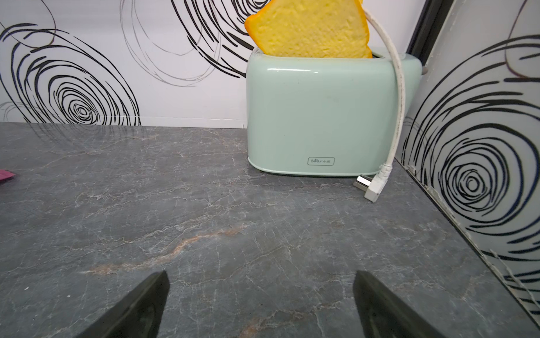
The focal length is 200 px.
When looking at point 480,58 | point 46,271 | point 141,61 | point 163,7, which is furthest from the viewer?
point 141,61

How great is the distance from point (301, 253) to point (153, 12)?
0.481m

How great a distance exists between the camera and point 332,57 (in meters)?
0.239

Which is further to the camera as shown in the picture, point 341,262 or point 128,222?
point 128,222

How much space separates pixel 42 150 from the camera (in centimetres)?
36.4

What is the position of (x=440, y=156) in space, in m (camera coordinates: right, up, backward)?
(0.299, 0.020, -0.355)

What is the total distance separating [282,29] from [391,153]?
192mm

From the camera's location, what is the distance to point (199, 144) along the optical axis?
1.314 feet

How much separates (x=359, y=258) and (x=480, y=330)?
102mm

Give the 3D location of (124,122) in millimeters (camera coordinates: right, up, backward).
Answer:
(-380, 113, -493)

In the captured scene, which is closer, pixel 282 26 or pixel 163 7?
pixel 282 26

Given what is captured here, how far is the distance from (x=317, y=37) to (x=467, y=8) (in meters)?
0.284

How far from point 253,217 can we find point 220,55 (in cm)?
33.5

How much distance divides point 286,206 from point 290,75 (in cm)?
15.9

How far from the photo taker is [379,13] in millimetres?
370

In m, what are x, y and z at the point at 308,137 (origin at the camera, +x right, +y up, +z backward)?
(0.053, 0.041, -0.271)

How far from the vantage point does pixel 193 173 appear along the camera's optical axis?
1.078 ft

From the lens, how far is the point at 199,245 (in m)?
0.226

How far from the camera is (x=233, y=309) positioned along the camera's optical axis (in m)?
0.178

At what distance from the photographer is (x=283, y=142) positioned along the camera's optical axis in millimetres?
279

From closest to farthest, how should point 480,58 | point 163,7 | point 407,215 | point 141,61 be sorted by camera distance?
point 407,215 < point 480,58 < point 163,7 < point 141,61

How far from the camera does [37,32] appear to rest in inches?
15.22

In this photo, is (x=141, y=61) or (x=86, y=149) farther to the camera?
(x=141, y=61)
